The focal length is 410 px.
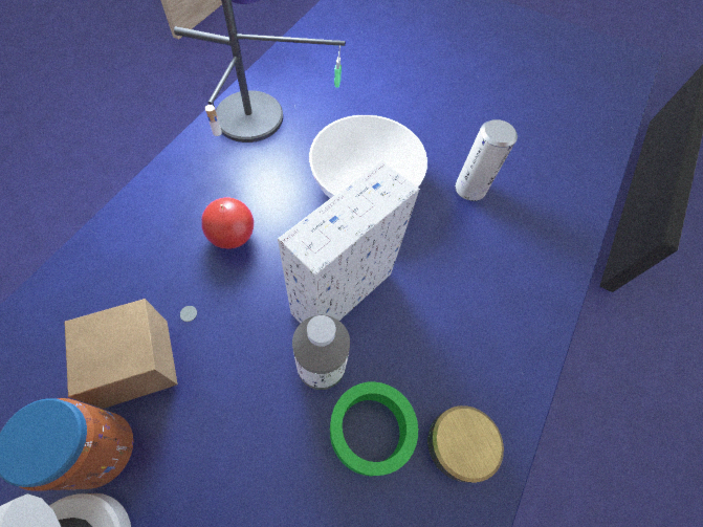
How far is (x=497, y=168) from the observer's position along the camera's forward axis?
24.94 inches

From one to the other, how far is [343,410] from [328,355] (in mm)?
89

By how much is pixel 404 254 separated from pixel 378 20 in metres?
0.607

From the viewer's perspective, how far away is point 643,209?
4.564 feet

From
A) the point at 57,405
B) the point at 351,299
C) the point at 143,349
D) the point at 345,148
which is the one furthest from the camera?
the point at 345,148

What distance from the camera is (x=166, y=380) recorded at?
50.0 centimetres

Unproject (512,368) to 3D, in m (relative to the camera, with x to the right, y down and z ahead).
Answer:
(0.223, 0.145, 0.572)

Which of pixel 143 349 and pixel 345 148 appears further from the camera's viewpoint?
pixel 345 148

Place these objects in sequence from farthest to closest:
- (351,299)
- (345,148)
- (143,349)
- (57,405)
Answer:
(345,148) → (351,299) → (143,349) → (57,405)

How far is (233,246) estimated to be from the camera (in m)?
0.601

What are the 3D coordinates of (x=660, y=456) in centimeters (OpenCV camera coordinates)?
(85.6, 53.6, 116.4)

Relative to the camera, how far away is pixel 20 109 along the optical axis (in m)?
1.628

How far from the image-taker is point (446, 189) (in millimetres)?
716

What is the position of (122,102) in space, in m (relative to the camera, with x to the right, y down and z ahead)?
(-0.965, -0.677, 1.681)

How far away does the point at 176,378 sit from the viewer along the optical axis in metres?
0.531

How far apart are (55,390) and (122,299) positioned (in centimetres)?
14.2

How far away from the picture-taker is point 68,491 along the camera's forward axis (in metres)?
0.462

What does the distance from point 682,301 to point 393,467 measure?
1.416 metres

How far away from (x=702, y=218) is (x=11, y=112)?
2.731 metres

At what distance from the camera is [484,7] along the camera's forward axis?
0.980 m

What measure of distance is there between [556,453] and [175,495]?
1.061 m

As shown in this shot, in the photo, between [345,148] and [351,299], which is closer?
[351,299]
